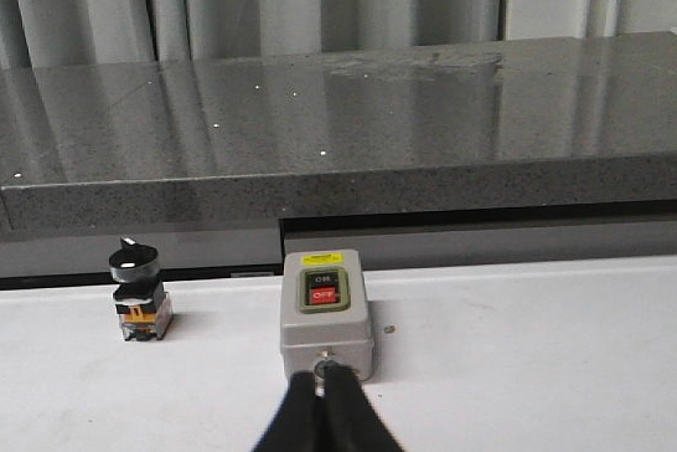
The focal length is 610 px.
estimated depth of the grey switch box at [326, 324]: 0.37 meters
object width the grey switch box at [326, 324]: 0.06 meters
